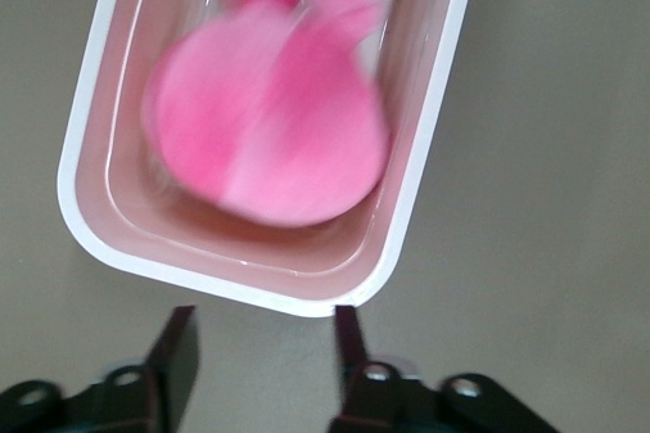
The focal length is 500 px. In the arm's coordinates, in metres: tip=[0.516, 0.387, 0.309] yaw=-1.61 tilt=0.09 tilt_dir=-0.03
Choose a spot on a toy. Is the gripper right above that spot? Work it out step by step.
Toy: at (269, 129)
Where the gripper would land: (280, 225)
Gap right in the picture ≈ -0.007 m
Gap up in the picture ≈ 0.070 m
Picture right, in the arm's axes = (cos(yaw), sin(yaw)) = (cos(-1.61), sin(-1.61)) = (-0.039, -0.999)
Picture up, in the arm's axes = (-sin(yaw), cos(yaw)) = (0.999, -0.039)
Move = gap right · picture right + gap up · picture up = -0.007 · (-0.039, -0.999) + 0.070 · (0.999, -0.039) = (0.070, 0.004) m
Target = tip + move = (0.516, 0.387) + (0.070, 0.004) = (0.586, 0.391) m
Distance to move = √(0.070² + 0.004²) = 0.070 m
Lined up (within 0.02 m)? 0.070 ≥ 0.02, so no
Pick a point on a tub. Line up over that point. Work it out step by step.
Tub: at (89, 225)
Where the gripper would land: (280, 225)
Gap right in the picture ≈ -0.125 m
Gap up in the picture ≈ 0.008 m
Picture right, in the arm's axes = (cos(yaw), sin(yaw)) = (cos(-1.61), sin(-1.61)) = (-0.039, -0.999)
Picture up, in the arm's axes = (-sin(yaw), cos(yaw)) = (0.999, -0.039)
Move = gap right · picture right + gap up · picture up = -0.125 · (-0.039, -0.999) + 0.008 · (0.999, -0.039) = (0.013, 0.125) m
Target = tip + move = (0.516, 0.387) + (0.013, 0.125) = (0.529, 0.512) m
Distance to move = √(0.013² + 0.125²) = 0.126 m
Already lined up (within 0.02 m)? 0.126 ≥ 0.02, so no
